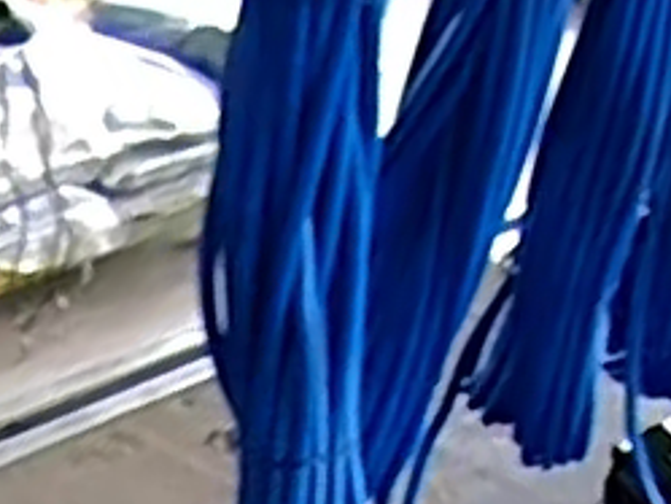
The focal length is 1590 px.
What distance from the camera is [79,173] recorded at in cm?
290.6

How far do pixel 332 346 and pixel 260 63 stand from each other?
0.104 meters

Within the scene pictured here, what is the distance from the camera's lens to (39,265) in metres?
2.910

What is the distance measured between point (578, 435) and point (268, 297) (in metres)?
0.225

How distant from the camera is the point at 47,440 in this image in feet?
4.389

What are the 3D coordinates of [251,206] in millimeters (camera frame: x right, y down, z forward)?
(-28, -15, 529)

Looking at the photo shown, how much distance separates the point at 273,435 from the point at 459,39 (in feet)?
0.509

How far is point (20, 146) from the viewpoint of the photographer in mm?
2850

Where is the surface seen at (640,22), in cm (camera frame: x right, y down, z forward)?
(11.9, -8.9, 61.4)

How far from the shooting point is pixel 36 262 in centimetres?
290.9

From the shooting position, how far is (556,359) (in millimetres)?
712

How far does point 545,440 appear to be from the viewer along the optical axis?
28.67 inches

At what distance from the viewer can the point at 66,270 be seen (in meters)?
2.956

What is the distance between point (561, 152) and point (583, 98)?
1.35 inches

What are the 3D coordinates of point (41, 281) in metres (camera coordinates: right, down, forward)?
(-0.541, 0.054, 2.950)

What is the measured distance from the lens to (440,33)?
571 mm

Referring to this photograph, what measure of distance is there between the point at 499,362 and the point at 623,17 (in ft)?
0.610
